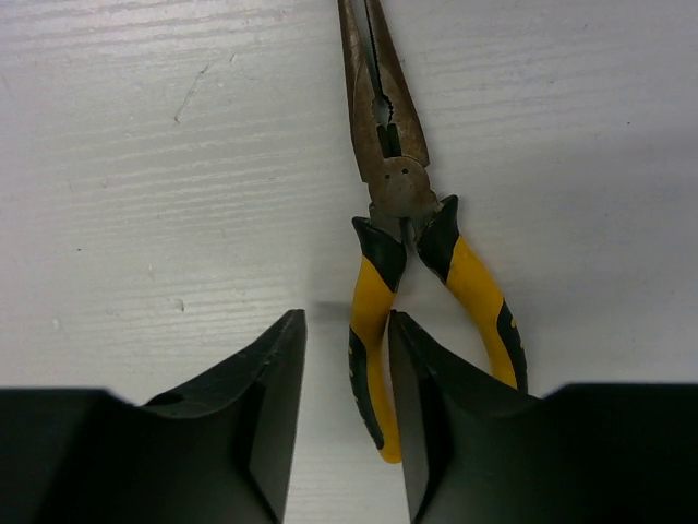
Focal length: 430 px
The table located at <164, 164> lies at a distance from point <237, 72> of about 4 centimeters.
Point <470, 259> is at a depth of 14 centimeters.
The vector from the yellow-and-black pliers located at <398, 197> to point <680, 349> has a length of 12 centimeters.
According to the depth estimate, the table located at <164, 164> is 14 centimeters from the camera.
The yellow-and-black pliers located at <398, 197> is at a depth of 13 centimeters.
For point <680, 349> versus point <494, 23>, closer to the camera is point <494, 23>.
